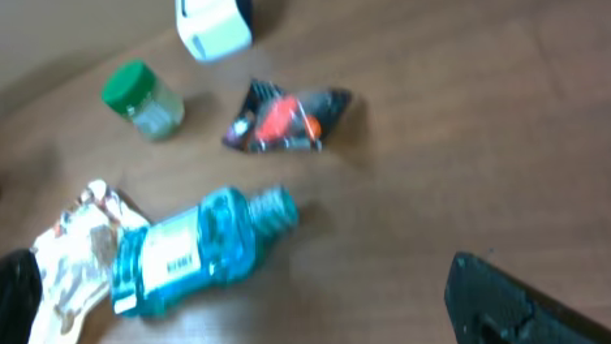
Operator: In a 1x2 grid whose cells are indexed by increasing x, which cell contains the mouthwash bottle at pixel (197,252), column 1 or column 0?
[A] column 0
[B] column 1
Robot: [A]
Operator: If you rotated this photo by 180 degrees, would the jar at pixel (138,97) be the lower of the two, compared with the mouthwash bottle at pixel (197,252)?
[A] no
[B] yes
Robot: [B]
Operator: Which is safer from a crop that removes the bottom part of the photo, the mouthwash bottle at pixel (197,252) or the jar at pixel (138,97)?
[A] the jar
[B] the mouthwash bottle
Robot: [A]
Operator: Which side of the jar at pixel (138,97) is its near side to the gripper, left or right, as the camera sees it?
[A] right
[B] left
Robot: [A]
